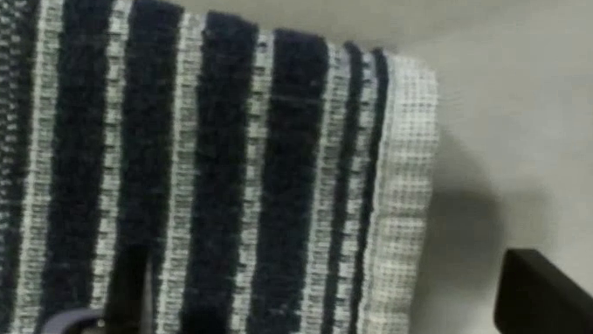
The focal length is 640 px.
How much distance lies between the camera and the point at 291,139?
0.164 meters

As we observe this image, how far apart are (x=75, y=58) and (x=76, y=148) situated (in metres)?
0.024

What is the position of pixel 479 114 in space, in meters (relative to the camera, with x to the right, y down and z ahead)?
(0.056, -0.016, 0.209)

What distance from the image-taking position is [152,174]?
165 millimetres

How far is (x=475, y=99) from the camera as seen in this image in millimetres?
209

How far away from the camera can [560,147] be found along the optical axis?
21.3cm

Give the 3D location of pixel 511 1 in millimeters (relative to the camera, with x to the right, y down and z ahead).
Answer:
(66, -51, 215)

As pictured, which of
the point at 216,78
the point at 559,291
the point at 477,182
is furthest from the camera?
the point at 477,182

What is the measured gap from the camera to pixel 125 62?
0.164 m

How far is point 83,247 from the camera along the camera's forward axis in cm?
16.3

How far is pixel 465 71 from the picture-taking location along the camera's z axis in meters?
0.209

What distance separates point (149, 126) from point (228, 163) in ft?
0.074

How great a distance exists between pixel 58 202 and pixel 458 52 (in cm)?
12.9

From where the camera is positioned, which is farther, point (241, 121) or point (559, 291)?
point (241, 121)

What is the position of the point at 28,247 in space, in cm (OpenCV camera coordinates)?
(-7.0, 2.1, 16.0)

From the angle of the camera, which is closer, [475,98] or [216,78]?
[216,78]

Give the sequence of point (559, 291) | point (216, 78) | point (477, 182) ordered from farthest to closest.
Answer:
point (477, 182), point (216, 78), point (559, 291)

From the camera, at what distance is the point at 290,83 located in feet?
0.535

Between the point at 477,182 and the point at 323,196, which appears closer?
the point at 323,196

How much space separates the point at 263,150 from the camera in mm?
166

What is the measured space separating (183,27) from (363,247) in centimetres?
7.3

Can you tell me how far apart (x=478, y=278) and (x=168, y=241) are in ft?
0.319

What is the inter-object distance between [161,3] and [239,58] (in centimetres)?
2.7
